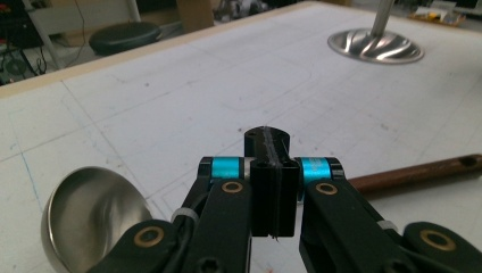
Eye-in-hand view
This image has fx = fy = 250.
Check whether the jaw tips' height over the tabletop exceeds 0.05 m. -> yes
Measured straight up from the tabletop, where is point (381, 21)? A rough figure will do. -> 0.04 m
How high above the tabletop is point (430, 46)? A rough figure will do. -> 0.00 m
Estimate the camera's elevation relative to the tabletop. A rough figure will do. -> 0.16 m
